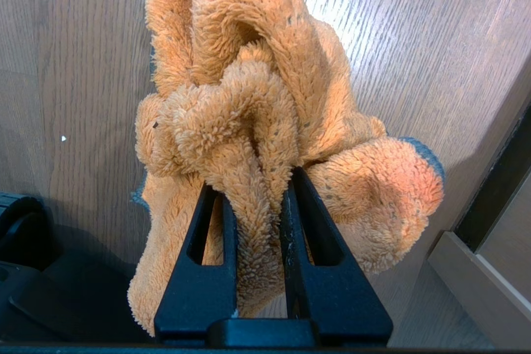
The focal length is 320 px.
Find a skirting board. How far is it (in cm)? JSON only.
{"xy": [509, 320], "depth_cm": 31.4}
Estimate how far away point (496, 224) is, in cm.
35.2
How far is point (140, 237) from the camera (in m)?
0.459
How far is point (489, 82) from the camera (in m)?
0.339
